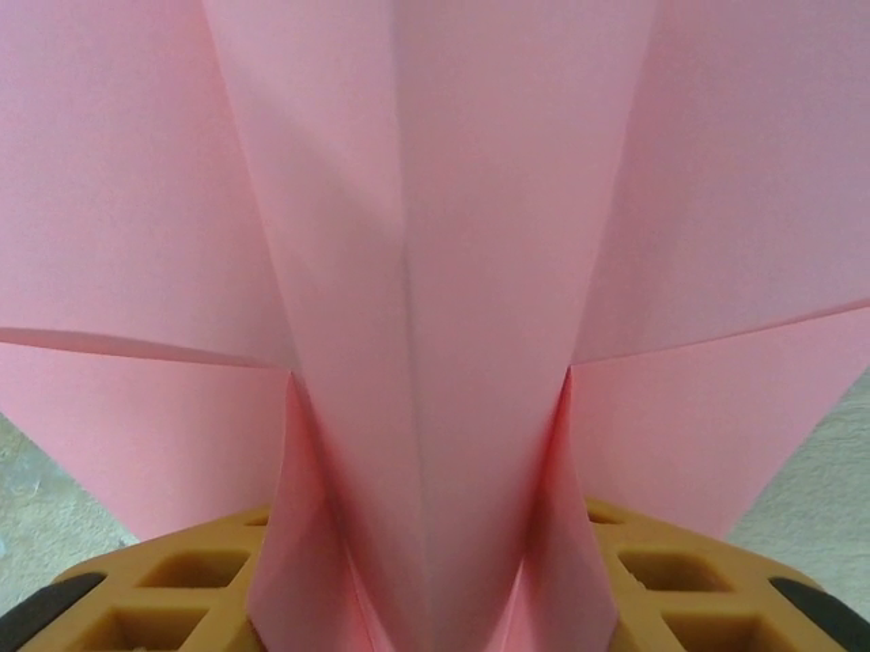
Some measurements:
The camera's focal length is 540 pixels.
on the wrist cam picture how far up or down is the paper at <418, 207> from where the fingers aim
A rough figure will do. up: 0.06 m
How far from the camera would you say the paper at <418, 207> is? A rough figure will do. 0.06 m
